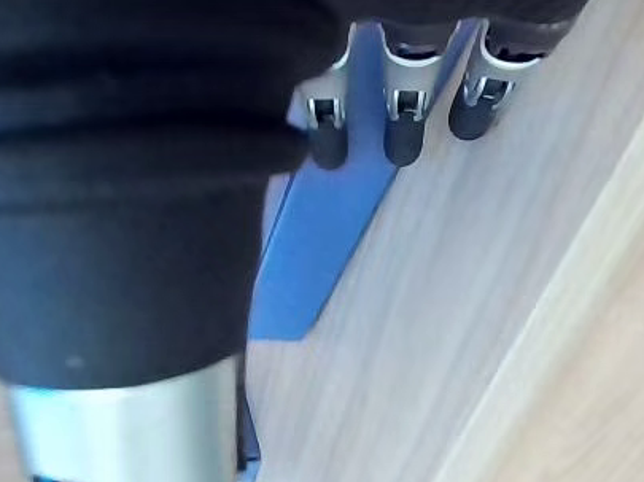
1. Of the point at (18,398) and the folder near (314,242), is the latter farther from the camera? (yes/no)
yes
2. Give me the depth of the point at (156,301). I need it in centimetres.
6.4 cm
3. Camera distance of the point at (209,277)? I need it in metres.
0.066 m
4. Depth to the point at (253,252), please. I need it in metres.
0.072 m
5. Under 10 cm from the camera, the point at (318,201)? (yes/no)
no
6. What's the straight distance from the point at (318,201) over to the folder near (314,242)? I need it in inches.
0.9 in
